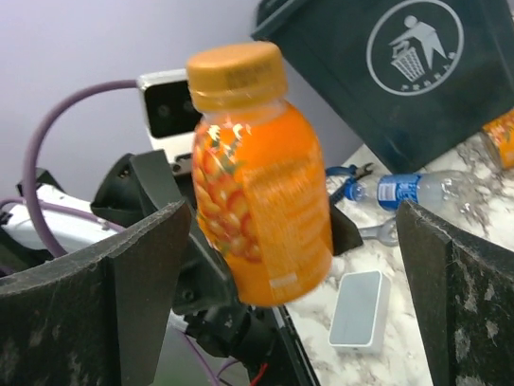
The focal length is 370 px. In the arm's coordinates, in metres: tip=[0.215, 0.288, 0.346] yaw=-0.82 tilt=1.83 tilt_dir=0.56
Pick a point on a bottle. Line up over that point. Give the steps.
Bottle: at (257, 163)
Where the gripper would land: (291, 209)
Gap right in the picture ≈ 0.000 m
Gap up in the picture ≈ 0.006 m
Picture right, in the arm's axes = (cos(yaw), sin(yaw)) = (cos(-0.82), sin(-0.82)) = (0.682, -0.731)
Picture up, in the arm's axes = (-sin(yaw), cos(yaw)) = (0.731, 0.682)
Move = gap right × picture right + gap up × picture up = 0.000 × (0.682, -0.731) + 0.006 × (0.731, 0.682) = (0.004, 0.004) m
Target = tip + move = (0.215, 0.288) + (0.004, 0.004) = (0.219, 0.292) m
Length of the move = √(0.004² + 0.004²) = 0.006 m
Already lined up (within 0.02 m)? 0.006 < 0.02, so yes
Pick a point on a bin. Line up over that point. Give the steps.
Bin: at (392, 20)
Where the gripper would land: (291, 209)
Gap right in the picture ≈ 0.093 m
Gap up in the picture ≈ 0.377 m
Picture right, in the arm's axes = (cos(yaw), sin(yaw)) = (cos(-0.82), sin(-0.82)) = (0.682, -0.731)
Picture up, in the arm's axes = (-sin(yaw), cos(yaw)) = (0.731, 0.682)
Move = gap right × picture right + gap up × picture up = 0.093 × (0.682, -0.731) + 0.377 × (0.731, 0.682) = (0.339, 0.189) m
Target = tip + move = (0.215, 0.288) + (0.339, 0.189) = (0.554, 0.477) m
Length of the move = √(0.339² + 0.189²) = 0.388 m
Already lined up (within 0.02 m)? 0.388 ≥ 0.02, so no
